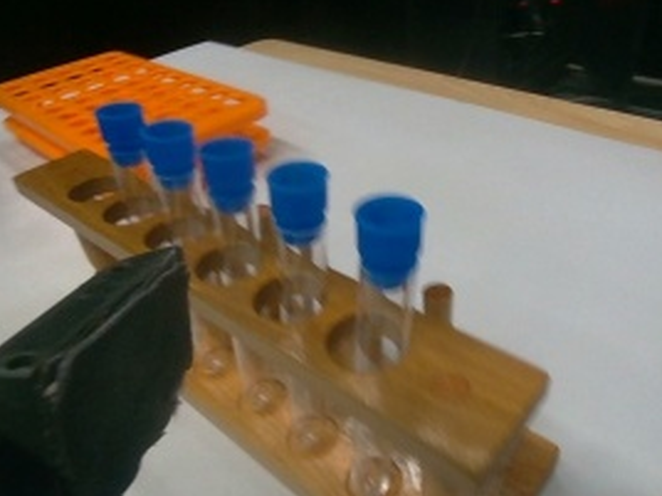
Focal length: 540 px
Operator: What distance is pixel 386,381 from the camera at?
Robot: 0.134m
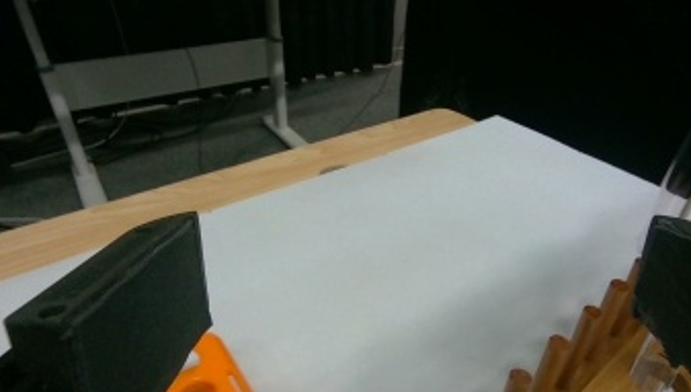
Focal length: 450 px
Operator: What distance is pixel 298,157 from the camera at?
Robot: 0.535m
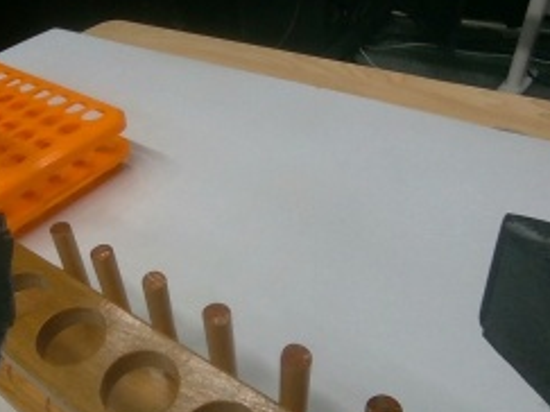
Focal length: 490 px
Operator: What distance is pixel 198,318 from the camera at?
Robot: 0.259m
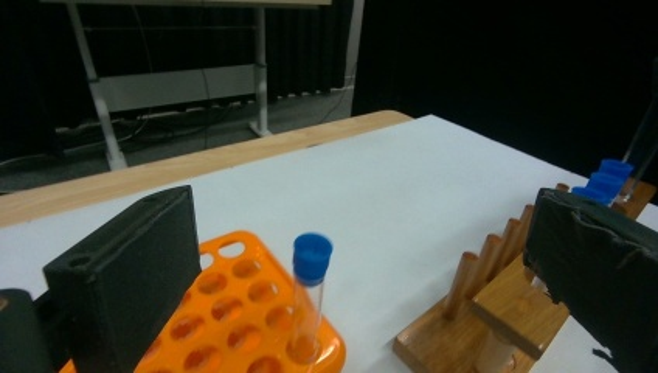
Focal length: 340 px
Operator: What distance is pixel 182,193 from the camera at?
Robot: 0.081m
